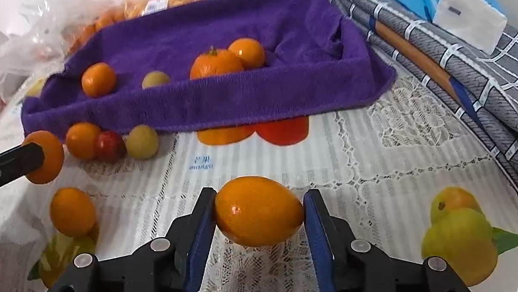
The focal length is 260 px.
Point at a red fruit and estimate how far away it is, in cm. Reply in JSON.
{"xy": [110, 144], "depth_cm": 17.7}
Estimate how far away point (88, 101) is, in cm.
18.6
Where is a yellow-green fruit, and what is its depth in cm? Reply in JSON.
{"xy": [142, 141], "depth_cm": 17.3}
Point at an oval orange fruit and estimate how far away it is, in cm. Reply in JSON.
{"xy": [259, 211], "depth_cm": 10.3}
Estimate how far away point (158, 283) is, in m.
0.062
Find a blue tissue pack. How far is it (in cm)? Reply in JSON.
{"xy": [460, 5], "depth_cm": 18.9}
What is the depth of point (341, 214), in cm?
13.4
